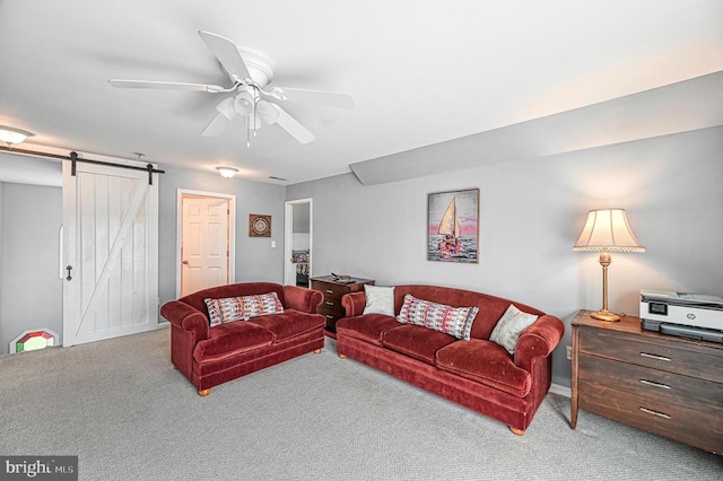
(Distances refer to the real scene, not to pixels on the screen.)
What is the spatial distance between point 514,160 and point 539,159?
22cm

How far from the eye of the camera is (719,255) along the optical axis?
2.12 m

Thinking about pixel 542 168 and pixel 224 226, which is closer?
pixel 542 168

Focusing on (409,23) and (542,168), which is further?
(542,168)

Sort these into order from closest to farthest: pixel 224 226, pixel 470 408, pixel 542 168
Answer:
1. pixel 470 408
2. pixel 542 168
3. pixel 224 226

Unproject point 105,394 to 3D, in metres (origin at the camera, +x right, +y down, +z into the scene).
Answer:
(-2.20, 1.33, 2.56)

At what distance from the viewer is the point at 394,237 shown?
4133 mm

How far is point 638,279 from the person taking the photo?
240 centimetres

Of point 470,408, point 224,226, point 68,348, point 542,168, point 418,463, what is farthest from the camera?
point 224,226

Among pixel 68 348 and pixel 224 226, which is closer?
pixel 68 348

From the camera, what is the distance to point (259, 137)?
3.12m

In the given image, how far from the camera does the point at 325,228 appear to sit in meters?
5.11

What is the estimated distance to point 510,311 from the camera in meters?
2.77

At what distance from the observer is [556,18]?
4.52 ft

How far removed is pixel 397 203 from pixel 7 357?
4.84 m

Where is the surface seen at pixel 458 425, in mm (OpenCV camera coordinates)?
(721, 1379, 2223)

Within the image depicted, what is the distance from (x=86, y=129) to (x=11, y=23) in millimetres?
1751

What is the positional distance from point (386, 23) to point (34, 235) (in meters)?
6.91

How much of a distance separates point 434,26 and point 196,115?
2089 mm

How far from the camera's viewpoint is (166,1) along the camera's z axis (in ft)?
4.26

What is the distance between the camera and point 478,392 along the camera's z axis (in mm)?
2301

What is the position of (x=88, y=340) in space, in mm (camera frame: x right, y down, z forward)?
(-3477, 1274, 3795)

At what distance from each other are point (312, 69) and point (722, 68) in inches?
95.8
